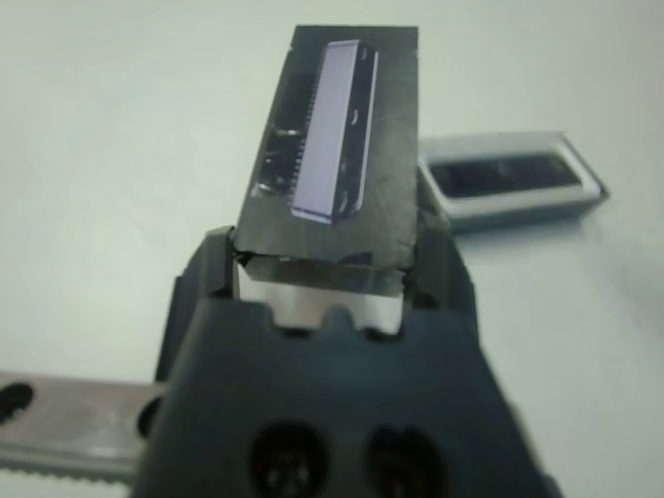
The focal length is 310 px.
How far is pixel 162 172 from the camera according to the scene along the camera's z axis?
0.161m

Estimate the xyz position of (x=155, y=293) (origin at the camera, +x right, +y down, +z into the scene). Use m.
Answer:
(-0.068, 0.018, 0.131)

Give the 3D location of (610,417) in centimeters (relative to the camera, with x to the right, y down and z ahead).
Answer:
(12.5, 7.1, 12.5)

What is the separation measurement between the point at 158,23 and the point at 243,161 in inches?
6.07

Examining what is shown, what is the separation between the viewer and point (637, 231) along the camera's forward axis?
17.8cm

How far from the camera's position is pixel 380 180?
0.331 ft

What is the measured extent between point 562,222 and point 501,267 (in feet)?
0.183

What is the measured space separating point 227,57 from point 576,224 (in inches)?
9.74

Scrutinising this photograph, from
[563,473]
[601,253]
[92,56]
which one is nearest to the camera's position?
[563,473]

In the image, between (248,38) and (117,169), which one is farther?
(248,38)

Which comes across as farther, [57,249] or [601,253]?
[601,253]

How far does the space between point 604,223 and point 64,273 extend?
0.929ft

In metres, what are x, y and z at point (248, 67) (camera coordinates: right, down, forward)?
(-0.045, -0.127, 0.212)

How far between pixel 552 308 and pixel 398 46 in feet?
0.461

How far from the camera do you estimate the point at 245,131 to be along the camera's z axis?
0.183 metres

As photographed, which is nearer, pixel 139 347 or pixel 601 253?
pixel 139 347

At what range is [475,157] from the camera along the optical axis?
16.2cm

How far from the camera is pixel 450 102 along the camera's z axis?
0.219m

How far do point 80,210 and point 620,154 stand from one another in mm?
342

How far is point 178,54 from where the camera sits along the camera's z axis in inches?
8.33

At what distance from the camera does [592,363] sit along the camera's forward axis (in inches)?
5.34

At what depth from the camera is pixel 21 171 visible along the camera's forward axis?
152 mm

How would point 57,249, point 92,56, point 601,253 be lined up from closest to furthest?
point 57,249 < point 601,253 < point 92,56
